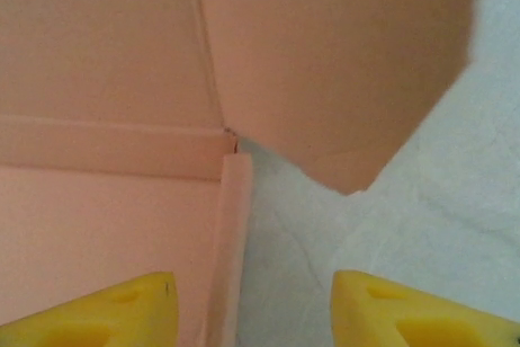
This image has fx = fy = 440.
For the next grasp on the paper box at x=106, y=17, shift left or shift right?

left

find the forward offset of the paper box from the fingertips along the gripper's pointing direction
[mm]

18 mm

